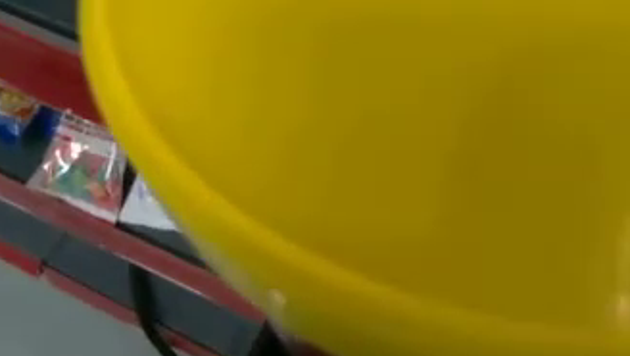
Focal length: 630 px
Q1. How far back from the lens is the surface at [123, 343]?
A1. About 122.8 cm.

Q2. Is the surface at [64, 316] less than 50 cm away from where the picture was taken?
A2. No.

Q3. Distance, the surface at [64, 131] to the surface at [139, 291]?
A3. About 41.8 cm.

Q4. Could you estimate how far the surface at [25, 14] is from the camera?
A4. About 36.5 cm.

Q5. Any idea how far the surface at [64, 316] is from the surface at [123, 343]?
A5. About 13.6 cm.

